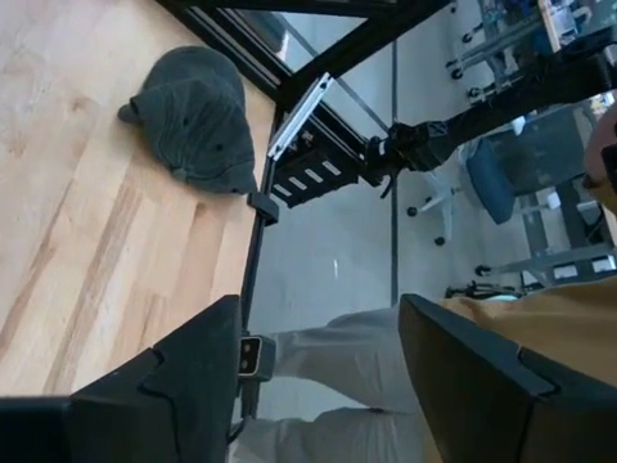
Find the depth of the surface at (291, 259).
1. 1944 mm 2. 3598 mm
1. 1944 mm
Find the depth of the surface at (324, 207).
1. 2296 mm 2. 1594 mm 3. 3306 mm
1. 2296 mm
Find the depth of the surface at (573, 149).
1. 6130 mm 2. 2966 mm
2. 2966 mm
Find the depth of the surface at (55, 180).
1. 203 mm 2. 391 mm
2. 391 mm
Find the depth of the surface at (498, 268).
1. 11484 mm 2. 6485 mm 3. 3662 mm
3. 3662 mm
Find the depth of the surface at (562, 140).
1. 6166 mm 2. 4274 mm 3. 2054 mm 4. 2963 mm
4. 2963 mm
